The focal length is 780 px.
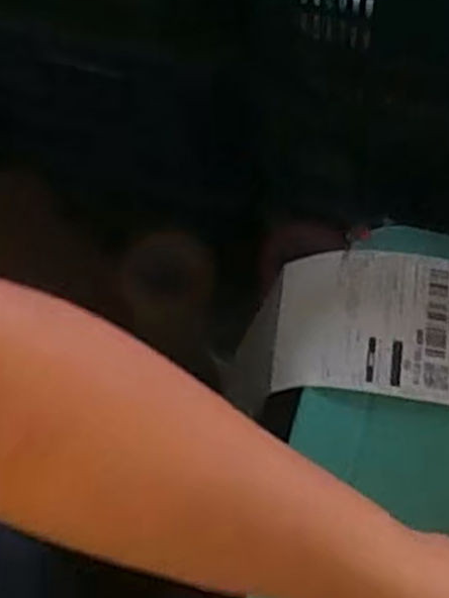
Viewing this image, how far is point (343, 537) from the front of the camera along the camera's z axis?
303 mm

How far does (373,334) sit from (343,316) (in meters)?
0.024

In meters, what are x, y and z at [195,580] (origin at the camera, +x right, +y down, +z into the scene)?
(-0.010, 0.108, 0.326)

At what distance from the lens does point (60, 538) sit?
1.056 feet

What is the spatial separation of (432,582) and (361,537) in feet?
0.098

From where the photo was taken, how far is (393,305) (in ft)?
1.755

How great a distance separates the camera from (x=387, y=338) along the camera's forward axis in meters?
0.530

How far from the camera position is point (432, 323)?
53.2 centimetres

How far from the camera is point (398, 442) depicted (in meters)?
0.522

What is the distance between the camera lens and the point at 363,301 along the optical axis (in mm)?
537

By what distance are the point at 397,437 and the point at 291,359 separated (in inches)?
3.36

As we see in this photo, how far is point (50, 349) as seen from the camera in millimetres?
304

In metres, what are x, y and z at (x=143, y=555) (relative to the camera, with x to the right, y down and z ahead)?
(-0.031, 0.097, 0.322)

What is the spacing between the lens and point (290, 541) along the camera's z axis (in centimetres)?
30.2

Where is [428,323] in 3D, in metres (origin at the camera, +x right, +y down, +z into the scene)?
(0.139, 0.016, 0.532)
